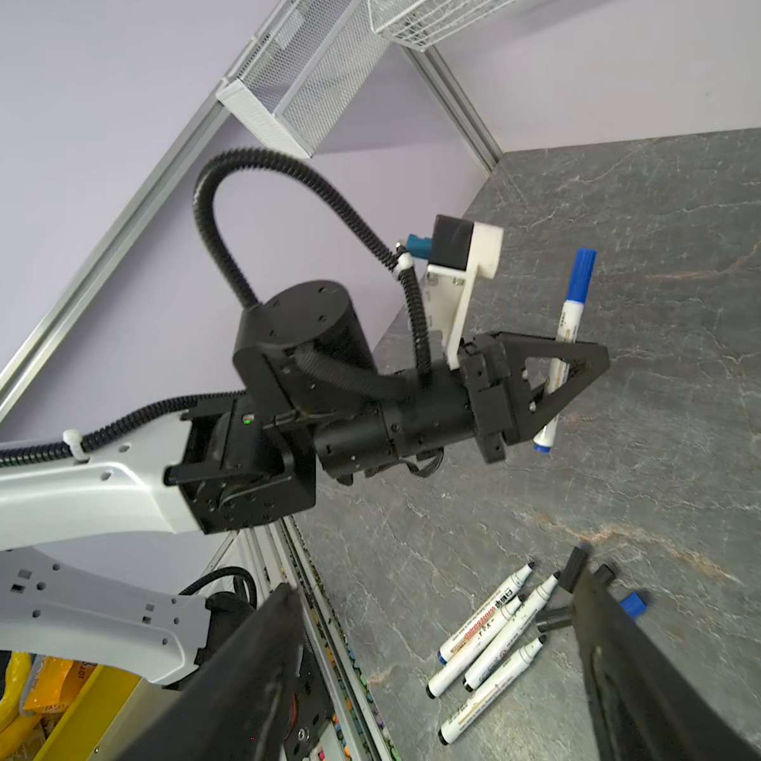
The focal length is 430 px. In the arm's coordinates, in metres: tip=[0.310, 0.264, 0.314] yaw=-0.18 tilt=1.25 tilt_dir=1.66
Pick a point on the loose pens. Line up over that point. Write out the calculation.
Loose pens: at (489, 633)
Where the gripper would land: (722, 693)
Offset right in the picture ≈ -0.169 m
Offset up in the picture ≈ 0.050 m
Picture right, in the arm's axes = (cos(yaw), sin(yaw)) = (cos(-0.18), sin(-0.18)) = (0.984, -0.179)
Picture up, in the arm's axes = (-sin(yaw), cos(yaw)) = (0.179, 0.984)
Move = offset right × picture right + offset up × picture up = -0.169 × (0.984, -0.179) + 0.050 × (0.179, 0.984) = (-0.157, 0.079) m
New position = tip + move = (0.310, 0.264) + (-0.157, 0.079) = (0.153, 0.343) m
Length of the move = √((-0.157)² + 0.079²) = 0.176 m
Lined up before moving (within 0.02 m)? 0.176 ≥ 0.02, so no
